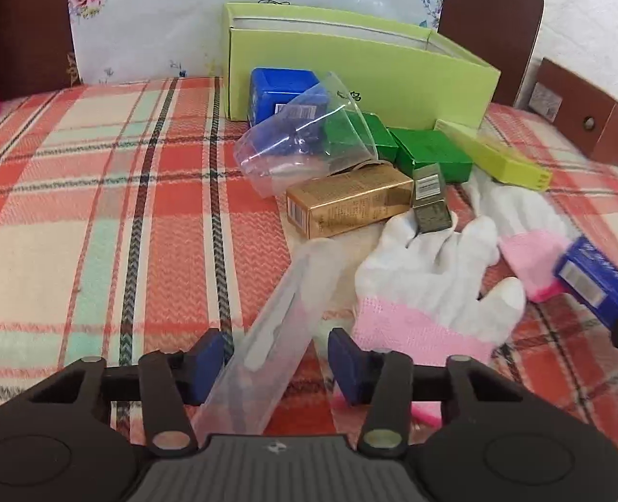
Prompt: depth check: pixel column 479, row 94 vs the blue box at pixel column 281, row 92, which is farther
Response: Pixel column 479, row 94.

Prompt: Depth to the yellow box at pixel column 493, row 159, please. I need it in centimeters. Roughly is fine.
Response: 27 centimetres.

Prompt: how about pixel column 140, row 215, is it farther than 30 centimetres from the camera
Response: No.

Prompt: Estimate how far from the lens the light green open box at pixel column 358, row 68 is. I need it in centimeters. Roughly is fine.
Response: 29 centimetres.

